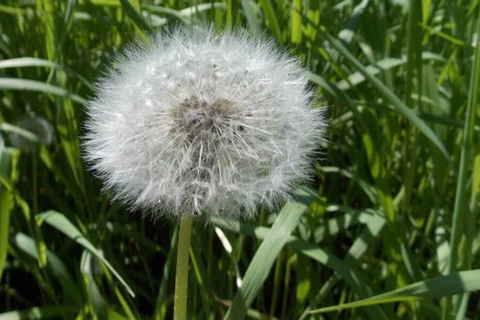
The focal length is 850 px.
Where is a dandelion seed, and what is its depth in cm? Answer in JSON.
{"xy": [204, 125], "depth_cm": 18.1}
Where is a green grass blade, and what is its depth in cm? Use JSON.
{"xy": [80, 240], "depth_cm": 22.1}
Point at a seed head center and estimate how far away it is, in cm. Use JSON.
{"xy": [203, 119], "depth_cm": 18.2}
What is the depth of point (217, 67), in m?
0.190
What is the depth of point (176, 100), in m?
0.185
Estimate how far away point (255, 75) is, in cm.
19.0
